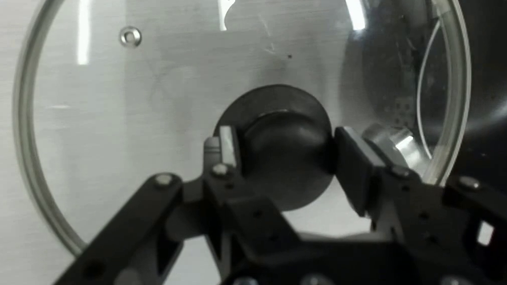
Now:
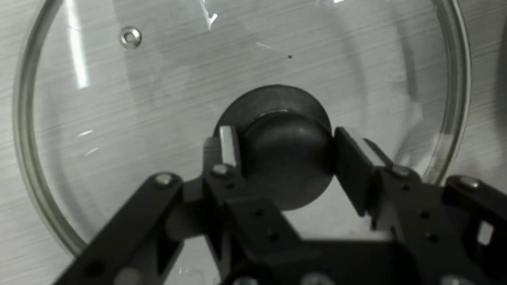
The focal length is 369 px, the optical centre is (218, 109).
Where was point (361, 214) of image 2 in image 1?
on the gripper
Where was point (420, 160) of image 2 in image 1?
hidden
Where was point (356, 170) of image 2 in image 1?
on the gripper
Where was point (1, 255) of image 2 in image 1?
out of view
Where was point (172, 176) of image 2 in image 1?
on the gripper
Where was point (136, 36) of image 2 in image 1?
moved
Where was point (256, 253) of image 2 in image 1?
on the gripper
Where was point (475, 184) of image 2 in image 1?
on the gripper
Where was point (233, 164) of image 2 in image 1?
on the gripper
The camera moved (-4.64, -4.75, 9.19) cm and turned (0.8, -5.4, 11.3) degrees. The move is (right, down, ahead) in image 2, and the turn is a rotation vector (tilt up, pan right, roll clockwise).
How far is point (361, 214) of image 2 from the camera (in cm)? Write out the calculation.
In image 1: it moves with the camera, so can't triangulate
Depth ≈ 14.1 cm
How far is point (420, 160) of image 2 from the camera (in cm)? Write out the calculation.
In image 1: hidden, so can't triangulate
Depth ≈ 28.9 cm
